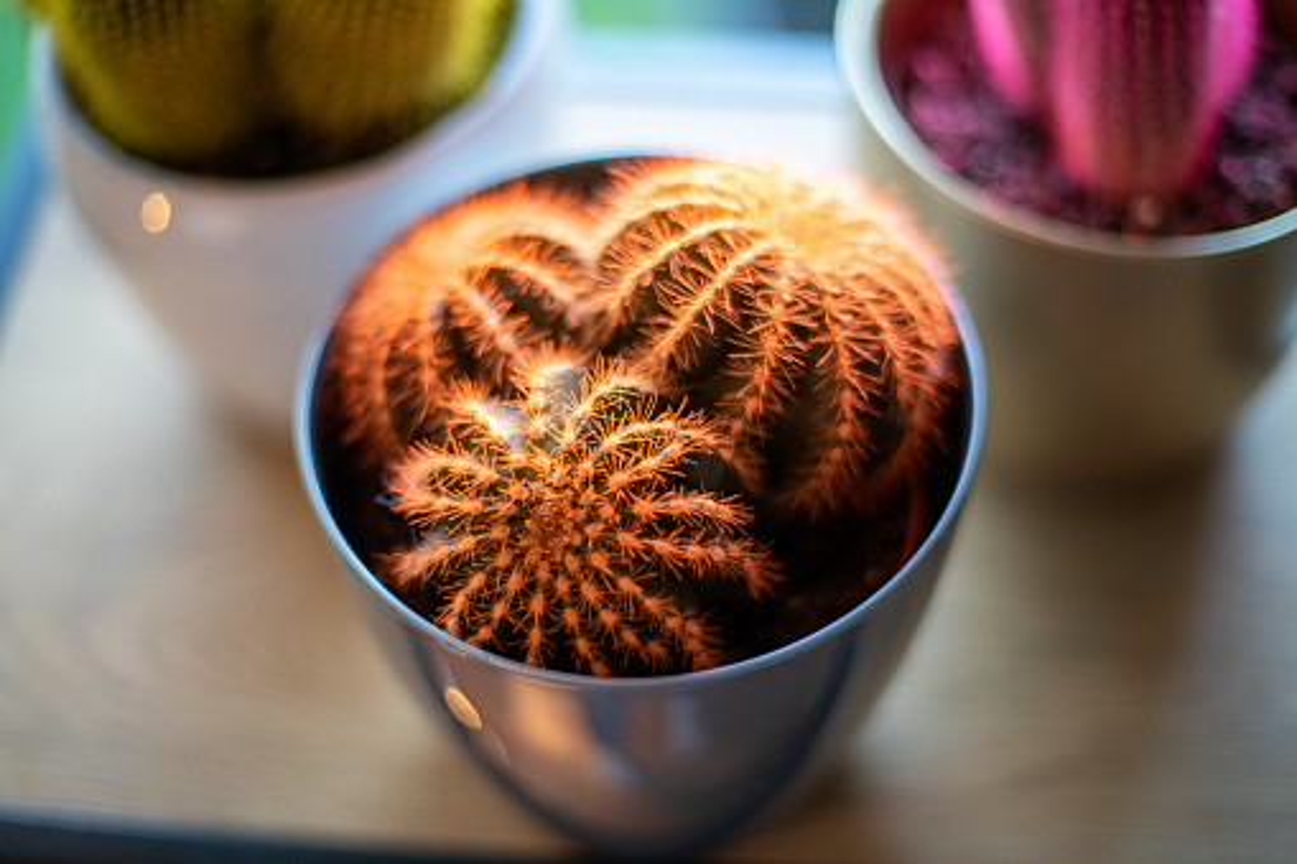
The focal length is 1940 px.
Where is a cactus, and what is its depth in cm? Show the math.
Pixel: (572, 521)
Edges: (398, 465), (765, 587)
Apparent size = sqrt((765 - 398)^2 + (587 - 465)^2) = 387 px
Actual size: about 3.6 cm
Depth = focal length * actual size / apparent size = 1940 * 3.6 / 387 = 18.0 cm
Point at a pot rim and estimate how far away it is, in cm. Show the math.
Pixel: (671, 679)
Edges: (329, 541), (961, 505)
Apparent size = sqrt((961 - 329)^2 + (541 - 505)^2) = 633 px
Actual size: about 6.1 cm
Depth = focal length * actual size / apparent size = 1940 * 6.1 / 633 = 18.7 cm
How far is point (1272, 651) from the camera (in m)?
0.227
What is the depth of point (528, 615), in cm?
17.9
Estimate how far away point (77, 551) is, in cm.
24.7
